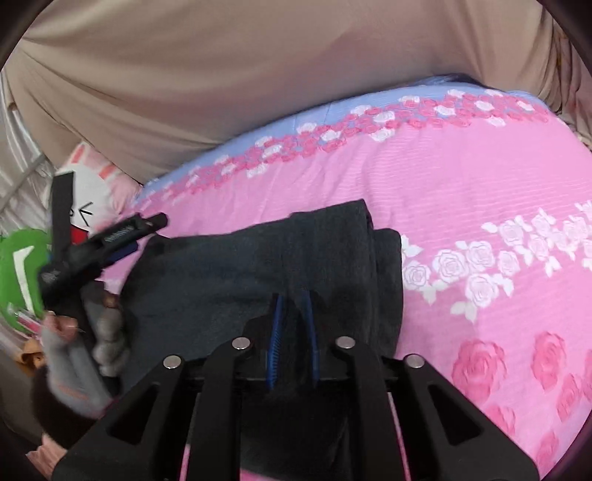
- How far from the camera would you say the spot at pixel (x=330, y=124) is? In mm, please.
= 339
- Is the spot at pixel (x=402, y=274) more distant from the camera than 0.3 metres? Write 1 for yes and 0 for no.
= 0
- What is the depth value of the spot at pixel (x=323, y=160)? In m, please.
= 0.27
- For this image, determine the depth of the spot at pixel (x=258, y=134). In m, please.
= 0.44
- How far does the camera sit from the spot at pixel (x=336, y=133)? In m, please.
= 0.32
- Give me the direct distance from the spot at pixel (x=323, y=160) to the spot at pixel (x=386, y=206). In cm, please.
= 12
